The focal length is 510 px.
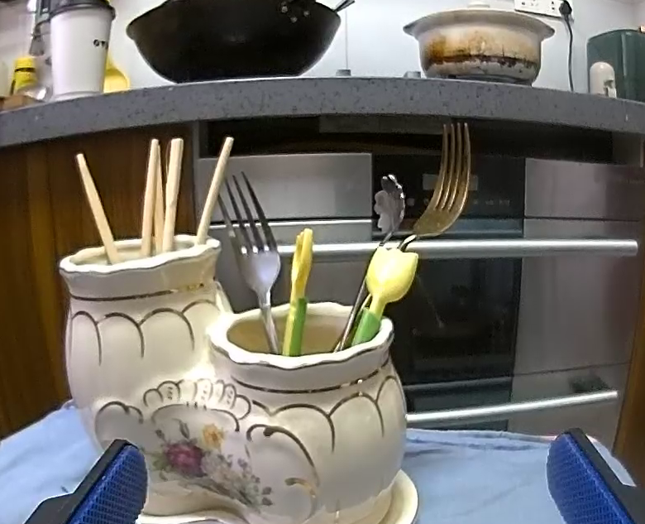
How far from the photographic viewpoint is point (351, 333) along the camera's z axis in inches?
9.44

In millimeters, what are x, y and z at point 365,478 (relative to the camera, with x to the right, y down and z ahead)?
(18, 92, 202)

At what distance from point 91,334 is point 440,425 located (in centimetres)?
49.9

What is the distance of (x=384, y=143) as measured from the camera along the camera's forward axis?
60.4 centimetres

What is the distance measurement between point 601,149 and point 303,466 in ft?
2.039

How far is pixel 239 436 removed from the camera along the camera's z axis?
199 mm

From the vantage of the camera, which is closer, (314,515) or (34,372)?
(314,515)

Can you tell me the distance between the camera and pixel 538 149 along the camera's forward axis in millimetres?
605

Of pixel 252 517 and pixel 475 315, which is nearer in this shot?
pixel 252 517

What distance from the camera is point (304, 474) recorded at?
7.55 inches

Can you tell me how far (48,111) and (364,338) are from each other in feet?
1.609

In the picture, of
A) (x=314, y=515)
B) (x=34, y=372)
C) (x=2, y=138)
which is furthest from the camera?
(x=34, y=372)

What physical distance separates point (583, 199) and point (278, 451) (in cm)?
56.3

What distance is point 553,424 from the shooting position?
630mm

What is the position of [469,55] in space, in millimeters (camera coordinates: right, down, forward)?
(238, -346, 775)

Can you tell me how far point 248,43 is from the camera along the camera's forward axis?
713 mm

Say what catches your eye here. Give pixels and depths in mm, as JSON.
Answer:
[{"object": "grey counter", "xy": [349, 102], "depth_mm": 535}, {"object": "white cup", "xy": [80, 48], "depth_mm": 530}, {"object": "black wok", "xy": [232, 43], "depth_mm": 709}, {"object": "steel oven", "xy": [563, 283], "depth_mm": 615}, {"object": "white pot", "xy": [476, 43], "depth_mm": 764}]

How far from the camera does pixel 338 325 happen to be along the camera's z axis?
25.4 cm
